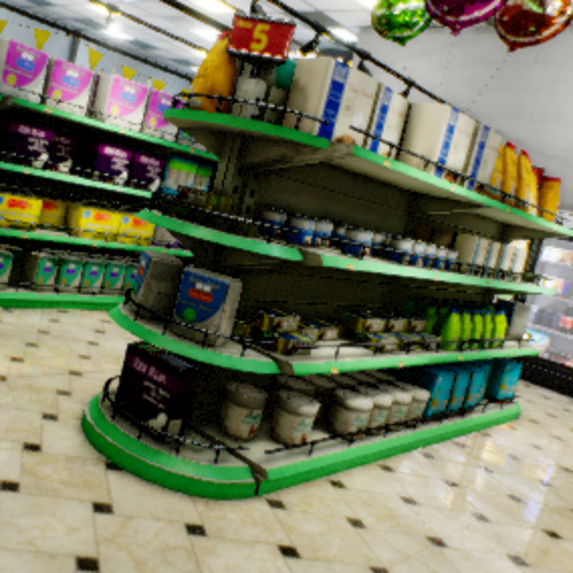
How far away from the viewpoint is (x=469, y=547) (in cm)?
378

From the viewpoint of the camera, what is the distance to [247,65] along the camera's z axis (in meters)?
3.89

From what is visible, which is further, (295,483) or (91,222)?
(91,222)

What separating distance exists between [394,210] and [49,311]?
3373 mm

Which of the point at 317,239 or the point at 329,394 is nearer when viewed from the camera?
the point at 317,239

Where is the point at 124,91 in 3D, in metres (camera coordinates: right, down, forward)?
(-1.66, -1.98, 6.25)

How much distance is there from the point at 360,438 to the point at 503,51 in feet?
26.8

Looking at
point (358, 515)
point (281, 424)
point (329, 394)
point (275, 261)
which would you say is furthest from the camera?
point (329, 394)

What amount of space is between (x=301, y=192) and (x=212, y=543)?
2.16 m

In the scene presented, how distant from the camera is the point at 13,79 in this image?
211 inches

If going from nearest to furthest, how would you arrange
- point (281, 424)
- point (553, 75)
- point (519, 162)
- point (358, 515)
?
point (358, 515) → point (281, 424) → point (519, 162) → point (553, 75)

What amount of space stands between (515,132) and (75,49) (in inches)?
480

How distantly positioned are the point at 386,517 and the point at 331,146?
207 centimetres

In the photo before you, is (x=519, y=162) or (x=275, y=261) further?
(x=519, y=162)

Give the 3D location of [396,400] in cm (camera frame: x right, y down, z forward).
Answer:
(73, 79, 485)

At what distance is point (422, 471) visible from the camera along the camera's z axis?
15.6ft

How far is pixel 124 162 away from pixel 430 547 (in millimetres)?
4593

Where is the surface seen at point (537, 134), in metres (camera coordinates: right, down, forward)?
(3.61, -2.30, 10.26)

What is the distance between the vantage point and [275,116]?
3.71 meters

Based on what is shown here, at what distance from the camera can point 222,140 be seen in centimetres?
366

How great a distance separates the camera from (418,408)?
5.12 metres

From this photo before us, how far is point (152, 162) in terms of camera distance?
681 cm

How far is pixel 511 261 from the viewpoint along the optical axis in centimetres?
591
